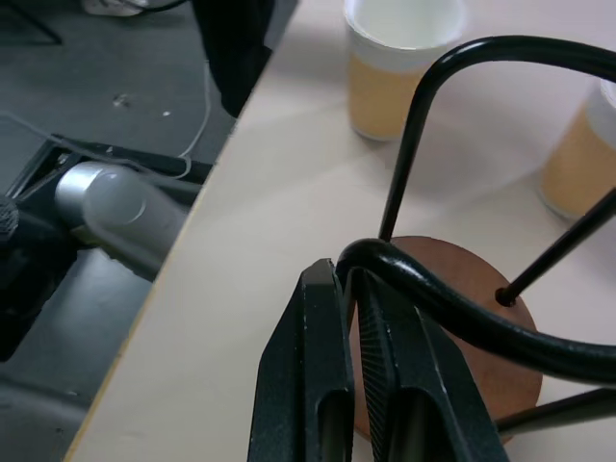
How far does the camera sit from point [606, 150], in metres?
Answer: Estimated at 0.207 m.
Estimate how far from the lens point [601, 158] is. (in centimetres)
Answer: Roughly 21.2 cm from the viewpoint.
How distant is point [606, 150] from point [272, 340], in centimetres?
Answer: Roughly 23.0 cm.
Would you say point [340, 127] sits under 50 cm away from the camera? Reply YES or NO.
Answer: YES
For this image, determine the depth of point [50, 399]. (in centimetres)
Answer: Approximately 34.7 cm.
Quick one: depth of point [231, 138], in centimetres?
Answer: Maybe 29.9 cm.
